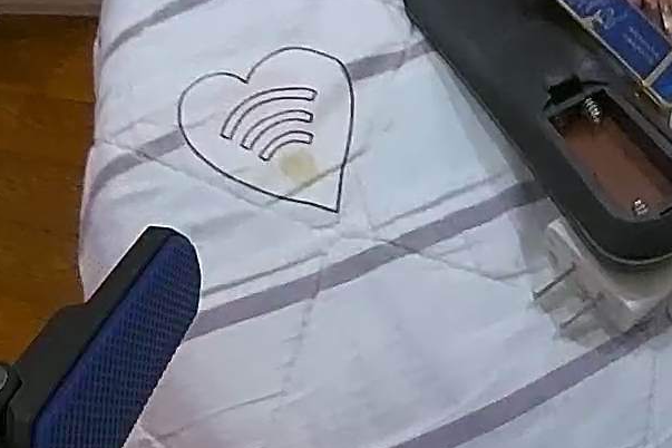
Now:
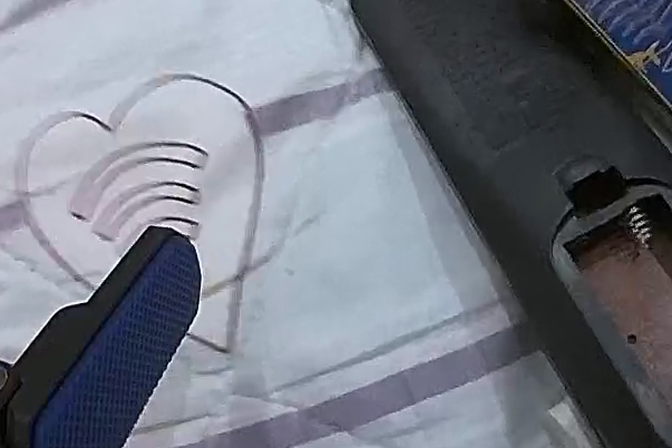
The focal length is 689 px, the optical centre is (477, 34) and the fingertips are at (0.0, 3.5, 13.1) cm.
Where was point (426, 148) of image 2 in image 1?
[459, 83]
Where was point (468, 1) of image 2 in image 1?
out of view
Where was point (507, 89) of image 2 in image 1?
[509, 42]
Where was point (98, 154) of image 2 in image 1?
[237, 97]
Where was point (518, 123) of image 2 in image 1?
[517, 59]
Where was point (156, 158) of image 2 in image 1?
[281, 97]
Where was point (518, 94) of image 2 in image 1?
[516, 44]
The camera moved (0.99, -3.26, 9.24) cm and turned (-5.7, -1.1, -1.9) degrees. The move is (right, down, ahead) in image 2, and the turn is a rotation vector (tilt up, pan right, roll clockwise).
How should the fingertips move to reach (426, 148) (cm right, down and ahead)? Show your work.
Match in image 1: (459, 83)
Lens distortion: small
Without the rotation = (459, 83) rotated by (5.7, 1.1, 1.9) degrees = (472, 14)
Shift in y = 14 - 148 = -134 px
Pixels from centre = 14 - 34 = -20 px
Depth = (focal length × move down - pixels from centre × move ahead) / shift = (689 × (-3.26) - (-20) × 9.24) / (-134) = (-2246.14 - (-184.8)) / (-134) = -2061.34 / (-134) = 15.4 cm
Right of the camera = (x - centre x) × depth / focal length = (426 - 477) × 15.4 / 689 = -1.1 cm
Down from the camera = (y - centre y) × depth / focal length = (148 - 34) × 15.4 / 689 = 2.5 cm
Offset = (right, down, depth) - fingertips = (-1.1, 2.5, 15.4) - (0.0, 3.5, 13.1) = (-1.1, -1.0, 2.3) cm
Between the fingers? no
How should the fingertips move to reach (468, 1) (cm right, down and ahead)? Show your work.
Match in image 1: out of view, so can't triangulate
Depth by eye ≈ 16.3 cm
Right of the camera = (x - centre x) × depth / focal length = (468 - 477) × 16.3 / 689 = -0.2 cm
Down from the camera = (y - centre y) × depth / focal length = (1 - 34) × 16.3 / 689 = -0.8 cm
Offset = (right, down, depth) - fingertips = (-0.2, -0.8, 16.3) - (0.0, 3.5, 13.1) = (-0.2, -4.3, 3.2) cm
Between the fingers? no
